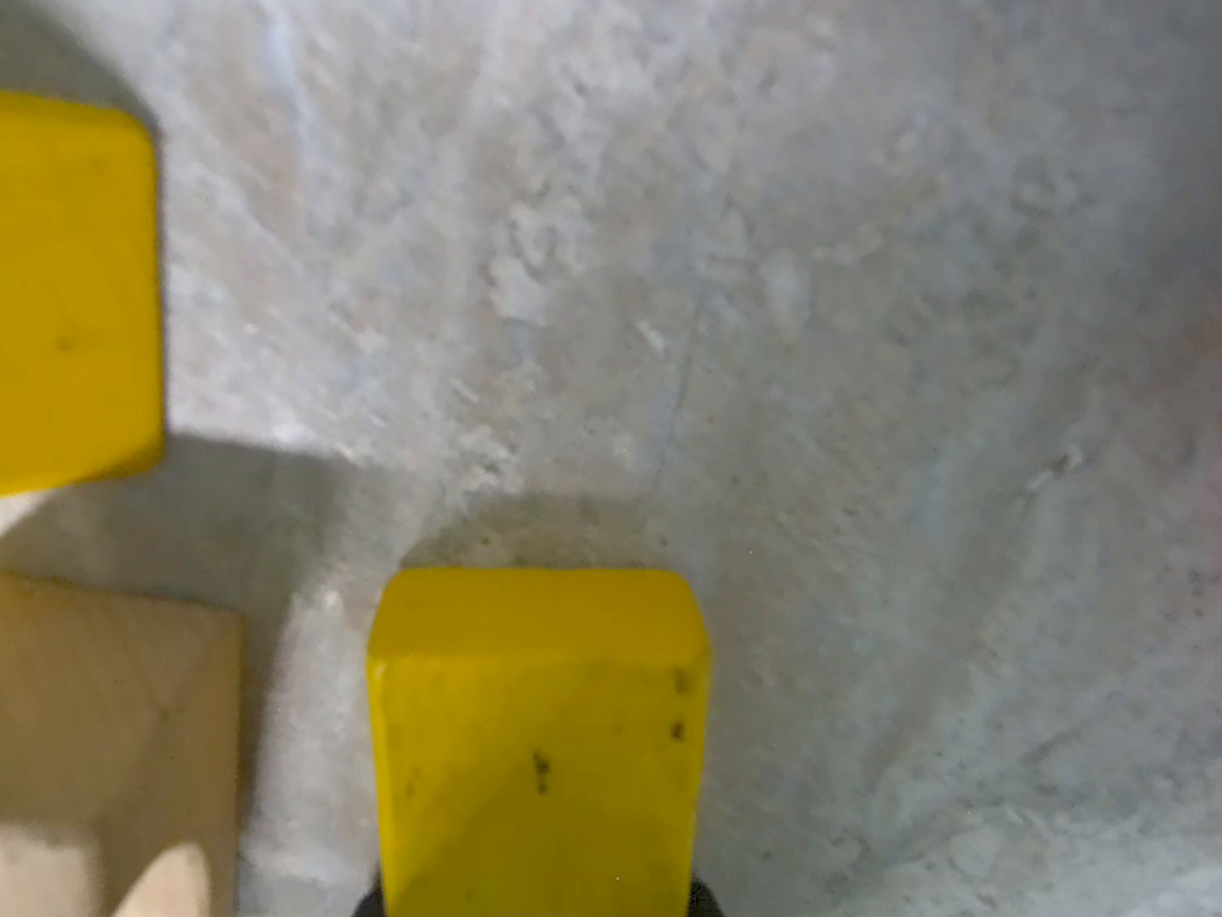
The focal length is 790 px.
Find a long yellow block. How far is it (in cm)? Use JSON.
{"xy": [536, 677], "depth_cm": 6.7}
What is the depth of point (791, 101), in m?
0.063
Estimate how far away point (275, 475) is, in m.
0.074
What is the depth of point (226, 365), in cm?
6.9
